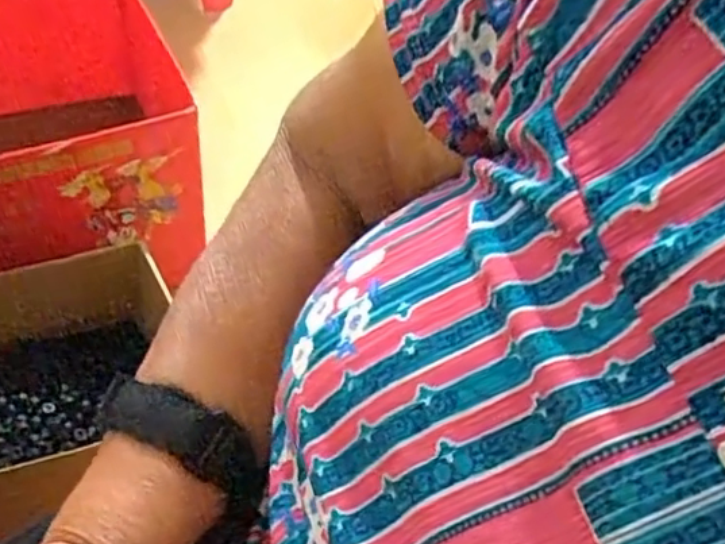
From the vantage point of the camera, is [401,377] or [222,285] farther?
[222,285]

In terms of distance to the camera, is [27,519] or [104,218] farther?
[104,218]

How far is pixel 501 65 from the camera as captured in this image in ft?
0.736

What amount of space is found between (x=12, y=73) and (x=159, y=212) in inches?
16.63

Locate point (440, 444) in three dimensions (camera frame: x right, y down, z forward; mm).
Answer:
(19, 44, 190)

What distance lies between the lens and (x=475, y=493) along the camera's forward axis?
0.182 metres

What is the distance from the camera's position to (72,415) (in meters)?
0.837

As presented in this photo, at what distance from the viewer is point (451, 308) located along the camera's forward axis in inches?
8.03

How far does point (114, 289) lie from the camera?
90.0 cm

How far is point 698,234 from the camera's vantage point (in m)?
0.152

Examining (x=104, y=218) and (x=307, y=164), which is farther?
(x=104, y=218)

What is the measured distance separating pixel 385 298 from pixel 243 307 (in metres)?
0.095

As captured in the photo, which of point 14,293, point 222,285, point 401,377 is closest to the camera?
point 401,377

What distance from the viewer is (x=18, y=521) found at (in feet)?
2.088

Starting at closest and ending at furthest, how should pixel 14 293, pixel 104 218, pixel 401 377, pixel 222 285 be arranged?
pixel 401 377
pixel 222 285
pixel 14 293
pixel 104 218

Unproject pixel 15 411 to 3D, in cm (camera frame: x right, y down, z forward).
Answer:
(-40.4, 16.0, 81.9)

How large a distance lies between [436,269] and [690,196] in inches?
2.87

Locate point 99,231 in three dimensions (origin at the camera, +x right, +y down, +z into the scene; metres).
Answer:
(-0.335, -0.050, 0.934)

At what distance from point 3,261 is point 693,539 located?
906mm

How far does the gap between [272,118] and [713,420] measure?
6.157ft

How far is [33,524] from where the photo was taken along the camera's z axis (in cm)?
63.7

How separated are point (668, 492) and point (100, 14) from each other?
1.186 m

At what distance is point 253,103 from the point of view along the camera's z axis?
1861 millimetres
